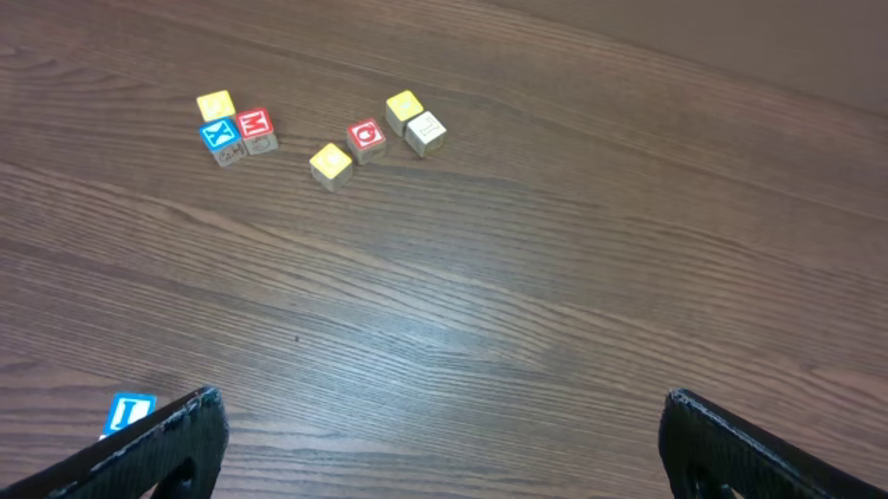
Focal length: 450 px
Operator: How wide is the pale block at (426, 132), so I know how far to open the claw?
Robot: 39 millimetres
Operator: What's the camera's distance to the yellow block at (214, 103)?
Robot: 438 millimetres
